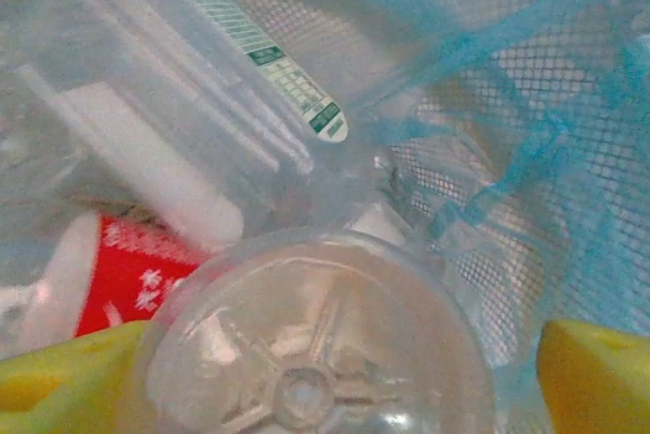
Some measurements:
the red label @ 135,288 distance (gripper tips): 6 cm
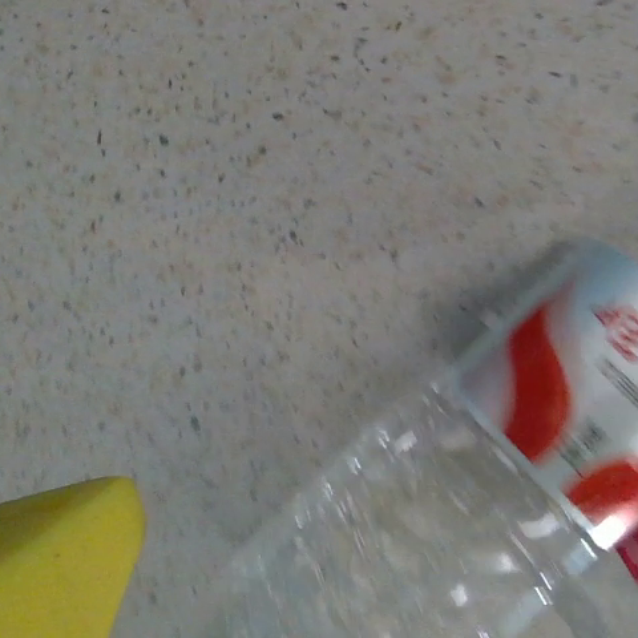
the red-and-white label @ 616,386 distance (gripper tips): 5 cm
